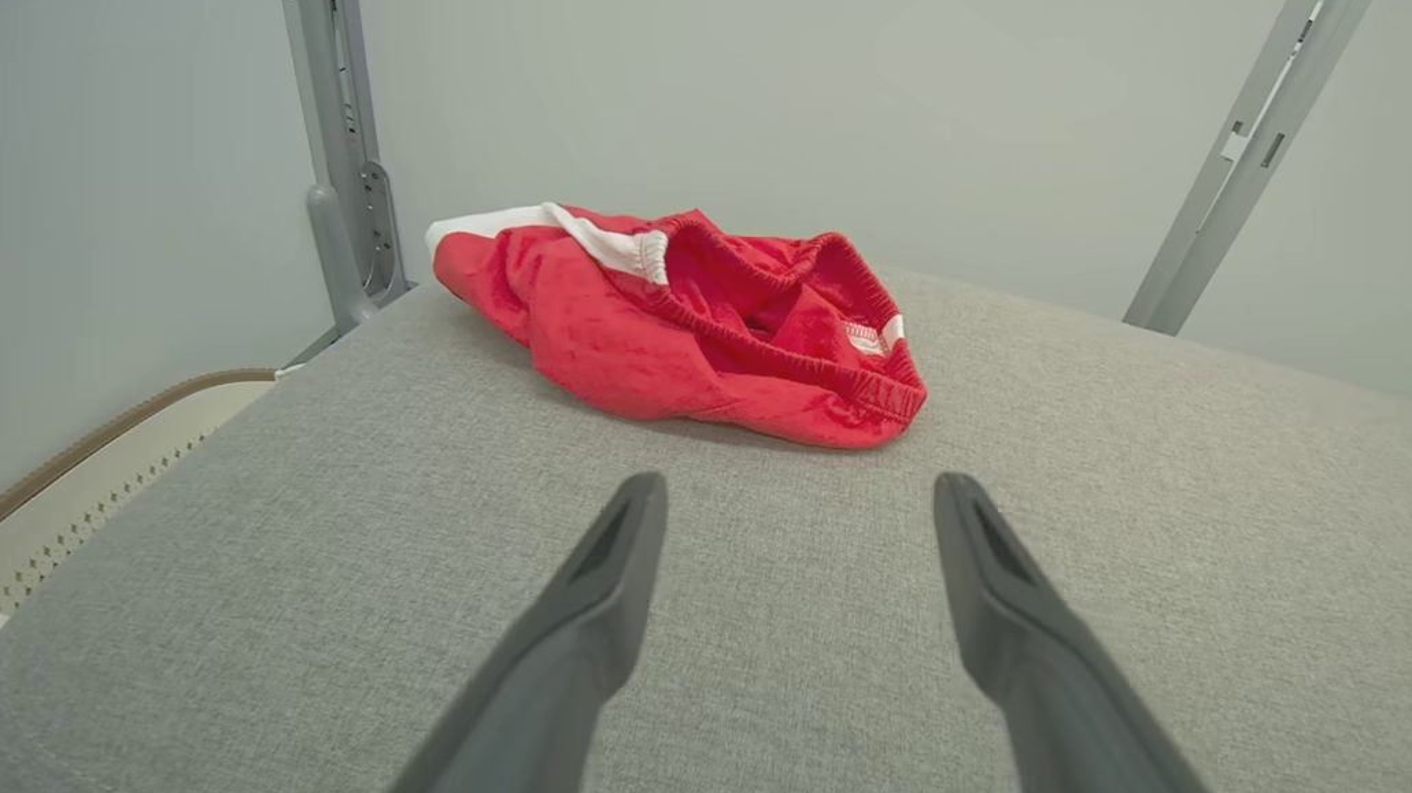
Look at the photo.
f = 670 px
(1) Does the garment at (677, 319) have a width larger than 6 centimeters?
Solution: yes
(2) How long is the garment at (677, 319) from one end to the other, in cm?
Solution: I'd guess 24.1 centimeters.
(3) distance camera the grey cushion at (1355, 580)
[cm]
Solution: I'd estimate 30.2 centimeters.
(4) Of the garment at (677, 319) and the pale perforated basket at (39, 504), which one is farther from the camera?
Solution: The pale perforated basket is farther.
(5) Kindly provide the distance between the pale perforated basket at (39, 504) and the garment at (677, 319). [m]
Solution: The distance is about 0.519 meters.
